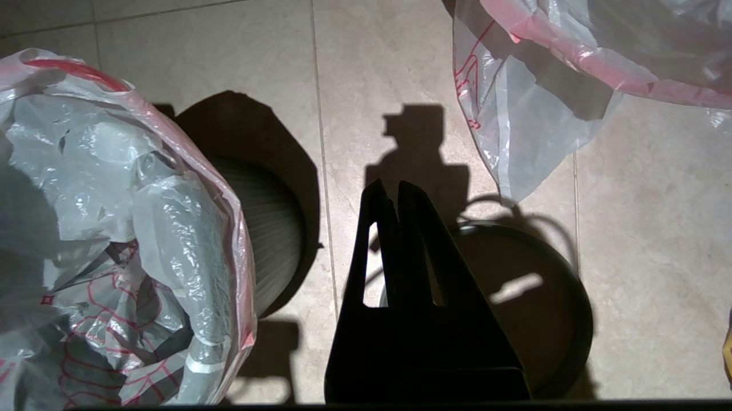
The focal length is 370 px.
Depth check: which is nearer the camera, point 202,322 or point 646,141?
point 202,322
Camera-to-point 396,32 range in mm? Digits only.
454
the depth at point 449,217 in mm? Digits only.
461
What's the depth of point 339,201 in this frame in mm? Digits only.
480
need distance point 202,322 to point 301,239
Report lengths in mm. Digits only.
247
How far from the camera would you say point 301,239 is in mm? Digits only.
470
